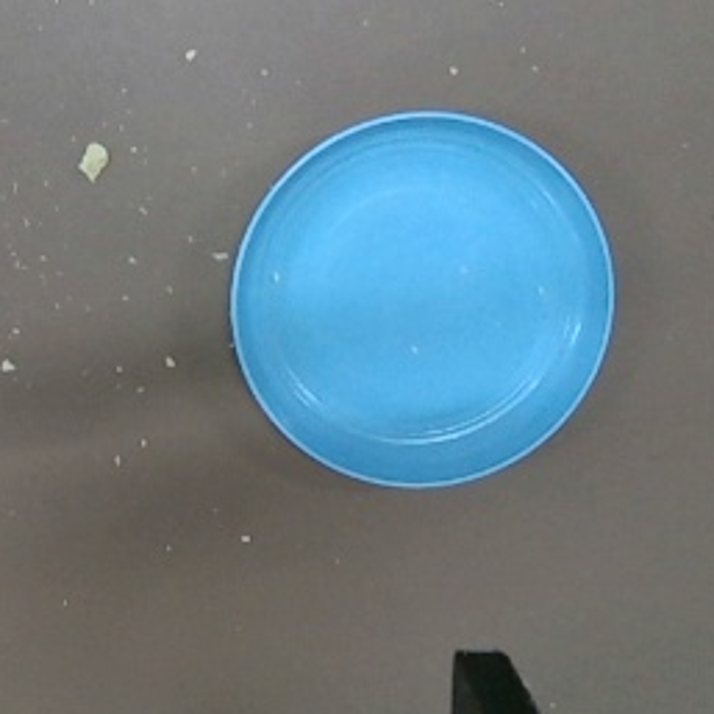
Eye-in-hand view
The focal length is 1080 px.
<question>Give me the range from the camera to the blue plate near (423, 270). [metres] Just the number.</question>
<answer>0.574</answer>
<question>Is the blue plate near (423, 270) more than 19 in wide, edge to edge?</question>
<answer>no</answer>
